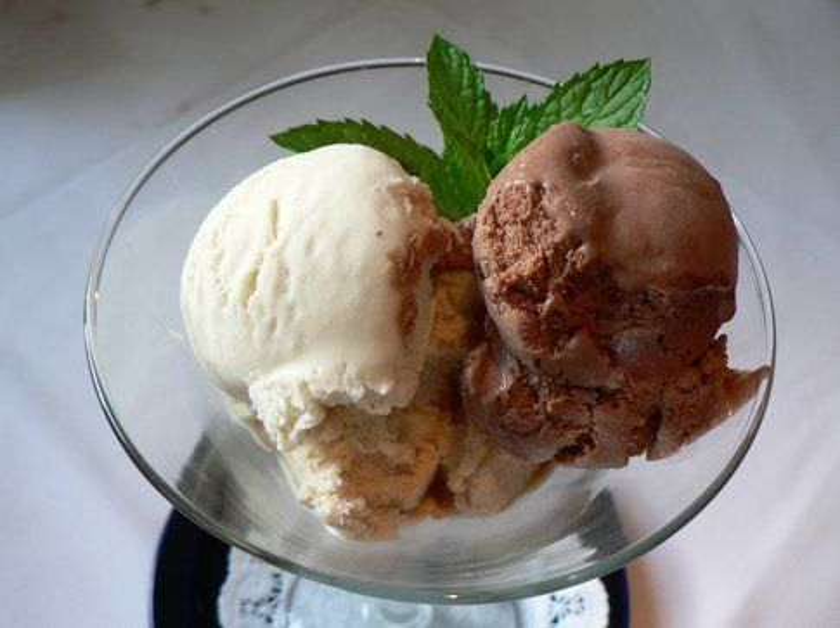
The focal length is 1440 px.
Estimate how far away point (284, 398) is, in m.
0.247
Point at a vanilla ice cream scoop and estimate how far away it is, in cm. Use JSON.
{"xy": [316, 286], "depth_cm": 24.7}
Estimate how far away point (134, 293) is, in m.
0.278
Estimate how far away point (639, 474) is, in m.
0.264
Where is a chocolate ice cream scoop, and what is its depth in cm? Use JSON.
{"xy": [605, 300], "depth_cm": 24.0}
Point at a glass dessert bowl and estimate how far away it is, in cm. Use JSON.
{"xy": [257, 480], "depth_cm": 26.9}
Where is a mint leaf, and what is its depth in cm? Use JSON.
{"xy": [385, 144], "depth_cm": 28.5}
